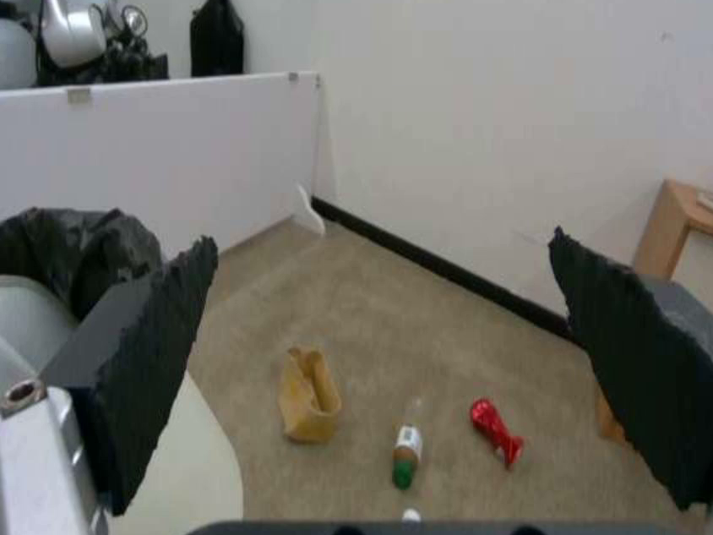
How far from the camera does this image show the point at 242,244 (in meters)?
1.353

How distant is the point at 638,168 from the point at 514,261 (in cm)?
37.7

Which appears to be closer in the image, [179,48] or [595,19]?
[595,19]

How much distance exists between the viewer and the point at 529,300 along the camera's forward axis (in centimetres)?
131.6

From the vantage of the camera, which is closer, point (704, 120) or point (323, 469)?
point (323, 469)

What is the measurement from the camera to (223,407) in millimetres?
864

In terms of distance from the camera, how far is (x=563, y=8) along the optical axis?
43.48 inches

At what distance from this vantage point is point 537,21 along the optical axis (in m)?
1.141

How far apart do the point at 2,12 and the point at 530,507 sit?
153.2cm

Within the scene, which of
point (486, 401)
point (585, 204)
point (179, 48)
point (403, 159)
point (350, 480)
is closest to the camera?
point (350, 480)

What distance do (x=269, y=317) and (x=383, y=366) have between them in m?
0.318

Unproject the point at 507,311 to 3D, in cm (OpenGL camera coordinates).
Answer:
(48.8, -10.6, -134.4)

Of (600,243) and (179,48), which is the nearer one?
(600,243)

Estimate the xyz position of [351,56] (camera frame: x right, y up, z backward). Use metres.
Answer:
(-0.020, 0.561, -1.441)

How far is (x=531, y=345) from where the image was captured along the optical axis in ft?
4.022

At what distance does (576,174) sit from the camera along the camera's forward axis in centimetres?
117.4

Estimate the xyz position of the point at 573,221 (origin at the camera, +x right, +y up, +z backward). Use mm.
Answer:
(634, 101, -1208)

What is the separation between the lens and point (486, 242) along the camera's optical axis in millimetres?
1345

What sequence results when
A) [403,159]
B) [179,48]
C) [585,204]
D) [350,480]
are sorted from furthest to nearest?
[179,48] → [403,159] → [585,204] → [350,480]

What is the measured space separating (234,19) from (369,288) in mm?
1008

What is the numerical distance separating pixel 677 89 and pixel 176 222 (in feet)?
4.276

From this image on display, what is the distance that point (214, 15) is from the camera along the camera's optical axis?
1639mm

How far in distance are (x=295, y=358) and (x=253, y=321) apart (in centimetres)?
22.7
